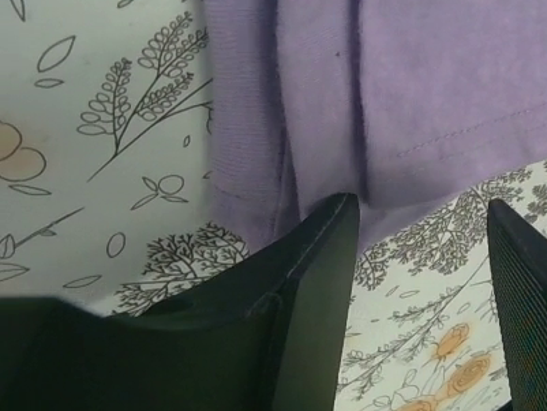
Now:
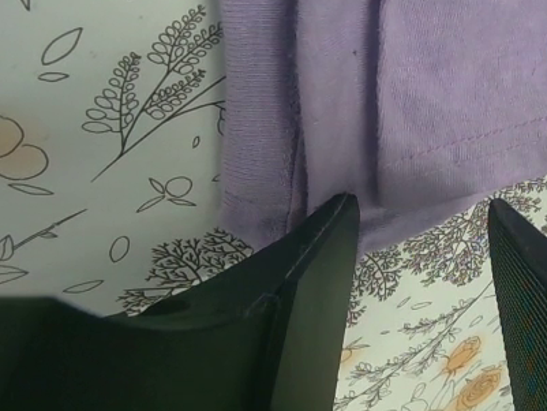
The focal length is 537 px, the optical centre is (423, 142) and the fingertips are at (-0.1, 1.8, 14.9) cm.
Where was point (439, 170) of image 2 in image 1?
[426, 167]
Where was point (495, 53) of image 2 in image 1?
[473, 51]
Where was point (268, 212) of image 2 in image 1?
[256, 207]
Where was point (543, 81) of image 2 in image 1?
[520, 76]
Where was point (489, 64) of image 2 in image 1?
[467, 62]
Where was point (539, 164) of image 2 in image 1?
[520, 156]
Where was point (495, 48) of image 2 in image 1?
[473, 46]
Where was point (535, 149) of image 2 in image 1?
[515, 142]
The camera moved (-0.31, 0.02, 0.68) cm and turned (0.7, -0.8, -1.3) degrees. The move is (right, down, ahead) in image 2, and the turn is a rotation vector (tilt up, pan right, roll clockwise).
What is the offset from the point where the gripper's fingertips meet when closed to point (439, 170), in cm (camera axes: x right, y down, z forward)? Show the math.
In image 1: (426, 167)
Lens distortion: small
With the camera's turn undone = (426, 167) rotated by (-0.7, 0.8, 1.3) degrees = (433, 174)
Shift in x = 433 - 439 = -6 px, too small to triangulate
Estimated depth ≈ 14.5 cm
Right of the camera = (x - centre x) · depth / focal length = (439 - 423) · 14.5 / 537 = 0.4 cm
Down from the camera = (y - centre y) · depth / focal length = (170 - 142) · 14.5 / 537 = 0.8 cm
Offset = (right, down, depth) - fingertips = (0.4, 0.8, 14.5) - (-0.1, 1.8, 14.9) = (0.5, -1.0, -0.4) cm
Between the fingers? maybe
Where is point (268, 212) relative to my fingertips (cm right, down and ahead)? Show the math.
In image 1: (256, 207)
Lens distortion: small
With the camera's turn undone = (256, 207) rotated by (-0.7, 0.8, 1.3) degrees = (262, 210)
Shift in x = 262 - 268 = -6 px, too small to triangulate
Estimated depth ≈ 13.4 cm
Right of the camera = (x - centre x) · depth / focal length = (268 - 423) · 13.4 / 537 = -3.9 cm
Down from the camera = (y - centre y) · depth / focal length = (212 - 142) · 13.4 / 537 = 1.7 cm
Offset = (right, down, depth) - fingertips = (-3.9, 1.7, 13.4) - (-0.1, 1.8, 14.9) = (-3.8, -0.1, -1.5) cm
Between the fingers? maybe
